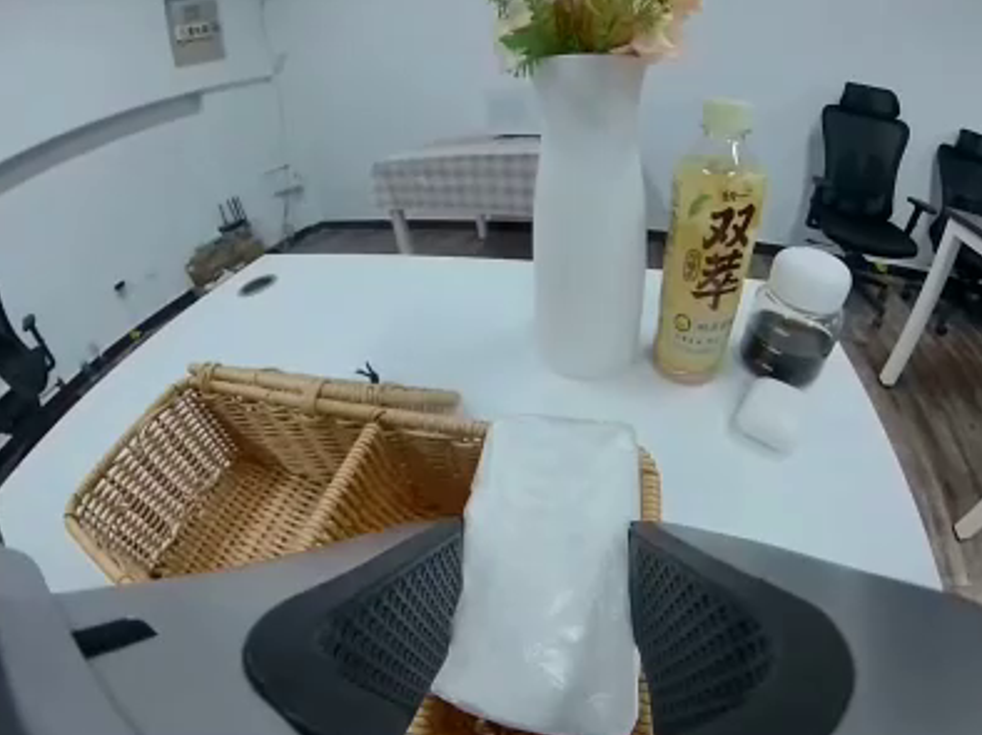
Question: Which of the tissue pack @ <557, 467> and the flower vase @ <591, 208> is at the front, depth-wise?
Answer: The tissue pack

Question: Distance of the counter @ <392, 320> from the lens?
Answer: ~16.0 inches

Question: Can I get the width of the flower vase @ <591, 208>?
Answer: ~3.1 inches

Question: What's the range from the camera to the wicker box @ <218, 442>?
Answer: ~8.9 inches

